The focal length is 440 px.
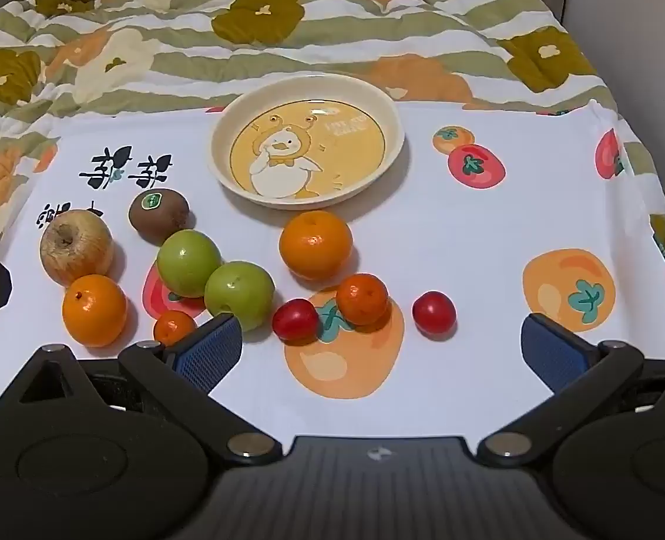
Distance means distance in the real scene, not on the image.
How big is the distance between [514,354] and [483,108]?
0.563 metres

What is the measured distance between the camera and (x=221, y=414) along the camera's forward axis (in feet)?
0.227

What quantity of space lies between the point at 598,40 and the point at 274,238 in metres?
1.237

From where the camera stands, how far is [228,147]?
1.474 feet

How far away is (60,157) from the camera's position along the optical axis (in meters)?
0.493

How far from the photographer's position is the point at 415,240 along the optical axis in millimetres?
384

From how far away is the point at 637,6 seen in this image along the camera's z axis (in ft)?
2.516

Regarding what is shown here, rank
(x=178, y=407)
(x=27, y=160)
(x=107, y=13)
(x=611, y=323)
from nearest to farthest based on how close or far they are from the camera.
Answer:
(x=178, y=407)
(x=611, y=323)
(x=27, y=160)
(x=107, y=13)

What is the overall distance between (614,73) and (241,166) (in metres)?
1.125

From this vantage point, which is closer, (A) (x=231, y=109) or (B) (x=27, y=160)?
(A) (x=231, y=109)

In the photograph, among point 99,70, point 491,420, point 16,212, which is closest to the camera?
point 491,420

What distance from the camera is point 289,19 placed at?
904mm

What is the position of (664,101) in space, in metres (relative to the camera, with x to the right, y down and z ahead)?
(0.788, -0.383, 0.764)

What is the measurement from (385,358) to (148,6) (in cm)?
137.1

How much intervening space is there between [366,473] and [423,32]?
96.3 cm

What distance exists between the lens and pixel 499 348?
32.3 centimetres

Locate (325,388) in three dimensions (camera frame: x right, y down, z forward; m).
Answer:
(-0.007, 0.089, 0.320)

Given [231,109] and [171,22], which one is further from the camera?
[171,22]

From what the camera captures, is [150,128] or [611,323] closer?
[611,323]

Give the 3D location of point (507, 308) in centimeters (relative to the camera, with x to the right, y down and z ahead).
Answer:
(14.2, 3.4, 33.9)

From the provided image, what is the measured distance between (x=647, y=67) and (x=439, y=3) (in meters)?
0.586

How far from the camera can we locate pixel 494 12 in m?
0.905

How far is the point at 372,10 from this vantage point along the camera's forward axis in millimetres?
919
